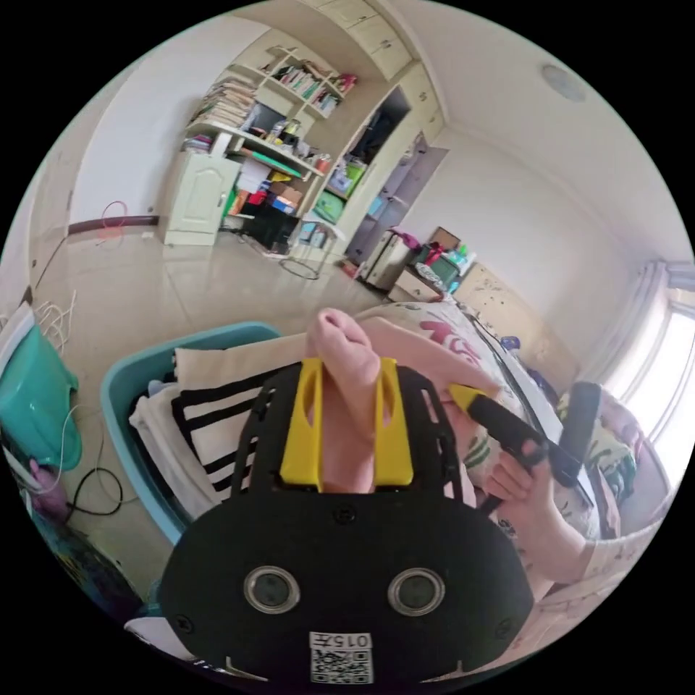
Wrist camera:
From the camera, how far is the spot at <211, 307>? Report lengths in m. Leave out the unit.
0.817
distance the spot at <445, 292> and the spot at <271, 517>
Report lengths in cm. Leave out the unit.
196.6
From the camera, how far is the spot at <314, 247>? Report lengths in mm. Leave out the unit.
1856
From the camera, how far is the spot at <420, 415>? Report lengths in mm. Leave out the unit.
82
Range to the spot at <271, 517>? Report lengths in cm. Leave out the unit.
4.3
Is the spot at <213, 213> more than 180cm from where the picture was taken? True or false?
false
